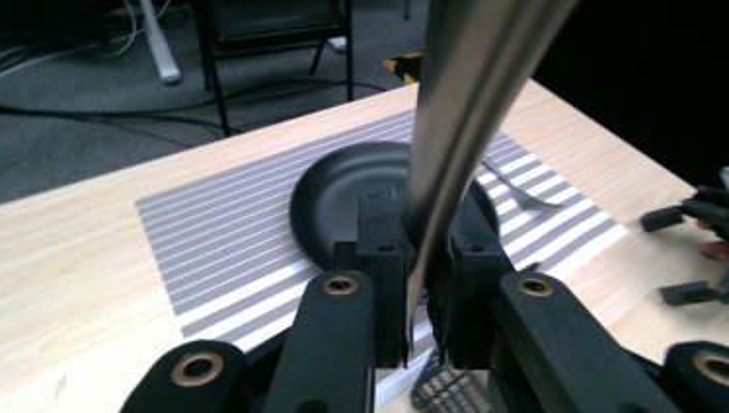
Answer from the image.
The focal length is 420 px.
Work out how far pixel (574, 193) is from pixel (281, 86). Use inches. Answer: 54 inches
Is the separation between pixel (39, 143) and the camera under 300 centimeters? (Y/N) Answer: Y
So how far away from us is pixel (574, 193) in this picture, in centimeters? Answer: 50 centimeters
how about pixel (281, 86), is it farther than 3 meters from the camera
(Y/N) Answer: N
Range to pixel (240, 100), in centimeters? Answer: 158 centimeters
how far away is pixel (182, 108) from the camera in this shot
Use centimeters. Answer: 154 centimeters
